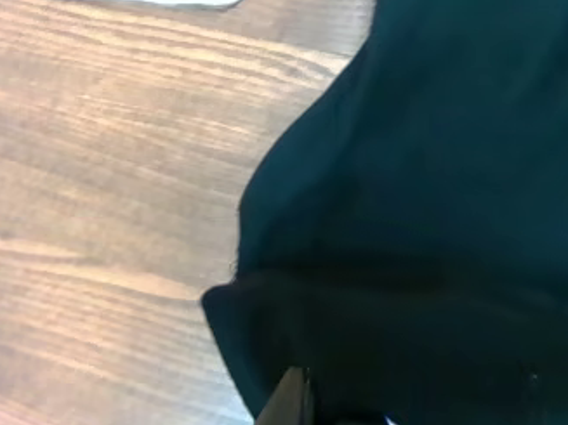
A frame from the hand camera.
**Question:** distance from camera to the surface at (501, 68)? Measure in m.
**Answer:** about 0.295m

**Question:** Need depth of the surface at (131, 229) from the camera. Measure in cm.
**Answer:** about 37.9cm

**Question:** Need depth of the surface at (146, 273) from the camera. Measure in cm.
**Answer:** about 38.0cm

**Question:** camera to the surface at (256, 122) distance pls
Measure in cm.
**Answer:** about 34.7cm

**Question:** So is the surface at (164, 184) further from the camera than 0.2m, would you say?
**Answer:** yes

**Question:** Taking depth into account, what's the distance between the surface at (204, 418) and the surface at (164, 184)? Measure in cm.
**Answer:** about 15.7cm

